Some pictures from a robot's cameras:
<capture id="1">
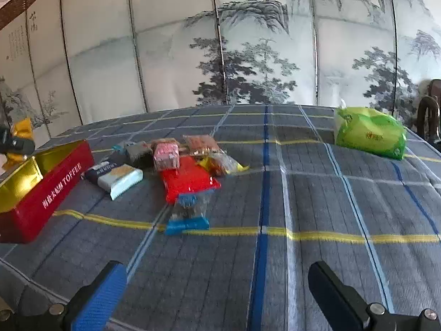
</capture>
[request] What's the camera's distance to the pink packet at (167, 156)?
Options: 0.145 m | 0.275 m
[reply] 0.275 m
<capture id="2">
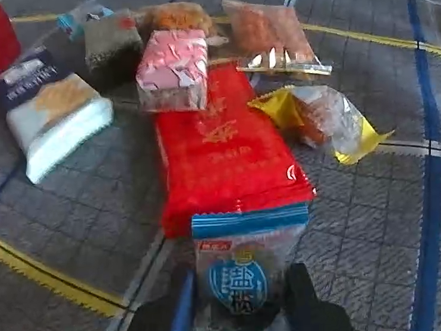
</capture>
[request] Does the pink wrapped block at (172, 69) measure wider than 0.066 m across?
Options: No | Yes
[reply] No
